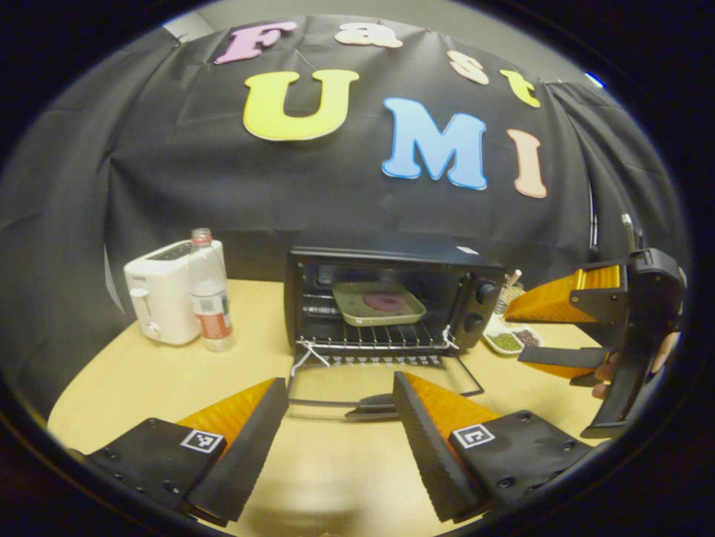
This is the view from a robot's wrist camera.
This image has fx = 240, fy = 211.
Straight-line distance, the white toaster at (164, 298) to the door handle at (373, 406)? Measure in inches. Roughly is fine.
15 inches
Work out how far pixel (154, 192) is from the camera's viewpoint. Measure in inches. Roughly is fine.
20 inches
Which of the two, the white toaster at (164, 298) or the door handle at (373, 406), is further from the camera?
The white toaster
